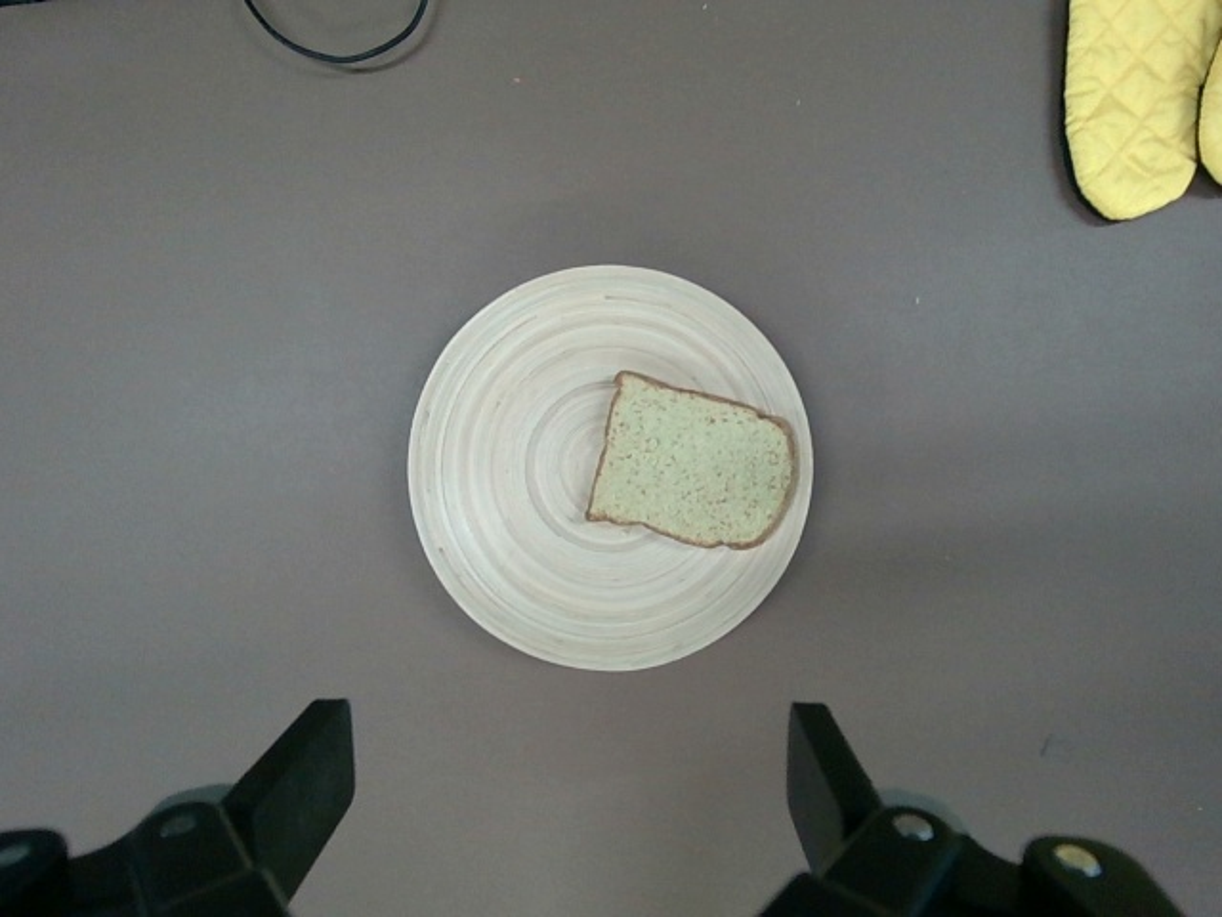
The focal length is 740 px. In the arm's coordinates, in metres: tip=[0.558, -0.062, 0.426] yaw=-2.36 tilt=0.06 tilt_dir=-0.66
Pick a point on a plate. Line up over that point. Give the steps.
Plate: pixel (506, 478)
Going straight down, the gripper lands at: (609, 528)
Offset right in the picture ≈ -0.079 m
Offset up in the picture ≈ 0.041 m
Picture right, in the arm's axes = (cos(yaw), sin(yaw)) = (cos(-2.36), sin(-2.36)) = (-0.710, -0.704)
Picture up, in the arm's axes = (-sin(yaw), cos(yaw)) = (0.704, -0.710)
Move = offset right × picture right + offset up × picture up = -0.079 × (-0.710, -0.704) + 0.041 × (0.704, -0.710) = (0.085, 0.027) m
Target = tip + move = (0.558, -0.062) + (0.085, 0.027) = (0.643, -0.035) m
Distance to move = √(0.085² + 0.027²) = 0.089 m
Lined up already (within 0.02 m)? 0.089 ≥ 0.02, so no
